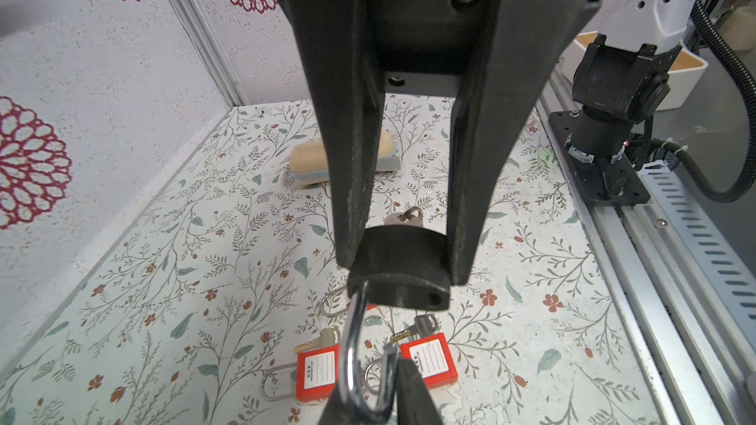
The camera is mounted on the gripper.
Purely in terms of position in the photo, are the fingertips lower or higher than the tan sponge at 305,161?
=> lower
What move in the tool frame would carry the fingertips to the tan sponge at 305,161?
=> left 11.3 cm, down 4.6 cm, forward 38.6 cm
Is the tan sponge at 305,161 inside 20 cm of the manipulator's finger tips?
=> no
